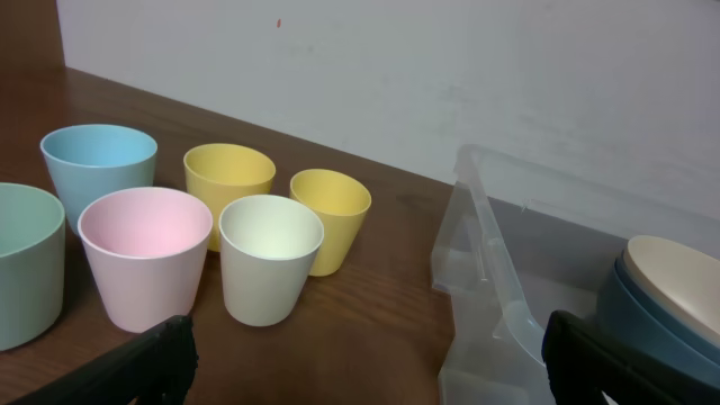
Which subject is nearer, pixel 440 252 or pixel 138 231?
pixel 138 231

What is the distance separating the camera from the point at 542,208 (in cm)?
40.9

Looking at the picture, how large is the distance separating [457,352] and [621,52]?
1.610 ft

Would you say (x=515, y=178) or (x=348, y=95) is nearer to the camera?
(x=515, y=178)

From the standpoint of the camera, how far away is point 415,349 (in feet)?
1.029

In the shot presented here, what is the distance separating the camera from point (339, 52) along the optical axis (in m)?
0.559

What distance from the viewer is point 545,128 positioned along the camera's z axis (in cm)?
56.6

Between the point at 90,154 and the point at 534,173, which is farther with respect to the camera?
the point at 534,173

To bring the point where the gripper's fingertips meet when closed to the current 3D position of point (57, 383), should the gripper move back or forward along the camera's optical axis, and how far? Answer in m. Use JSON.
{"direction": "back", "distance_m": 0.034}

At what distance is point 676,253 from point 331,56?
505 millimetres

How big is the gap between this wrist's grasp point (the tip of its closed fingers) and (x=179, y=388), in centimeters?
4.5

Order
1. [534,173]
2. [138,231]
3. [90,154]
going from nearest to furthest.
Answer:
[138,231], [90,154], [534,173]

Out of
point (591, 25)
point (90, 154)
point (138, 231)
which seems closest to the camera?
point (138, 231)

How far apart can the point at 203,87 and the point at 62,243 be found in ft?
1.505

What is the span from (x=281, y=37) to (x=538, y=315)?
0.519 m

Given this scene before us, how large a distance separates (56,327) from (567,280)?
50.2cm

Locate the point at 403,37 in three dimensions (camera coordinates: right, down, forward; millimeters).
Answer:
(60, -244, 535)

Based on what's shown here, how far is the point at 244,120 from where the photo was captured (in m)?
0.638

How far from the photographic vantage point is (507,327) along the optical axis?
176 millimetres

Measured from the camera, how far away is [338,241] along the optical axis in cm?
33.0

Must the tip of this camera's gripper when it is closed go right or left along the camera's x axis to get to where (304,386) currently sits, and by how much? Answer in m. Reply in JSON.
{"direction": "left", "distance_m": 0.040}

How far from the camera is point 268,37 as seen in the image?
565 mm

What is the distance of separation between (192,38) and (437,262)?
51.7 cm

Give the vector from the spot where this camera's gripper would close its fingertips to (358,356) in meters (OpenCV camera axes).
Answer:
(-0.002, 0.089, 0.197)

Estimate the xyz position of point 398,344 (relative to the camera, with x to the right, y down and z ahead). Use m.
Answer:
(0.031, 0.122, 0.313)

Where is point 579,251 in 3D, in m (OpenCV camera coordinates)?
(0.256, 0.057, 0.427)

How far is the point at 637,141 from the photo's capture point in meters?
0.553
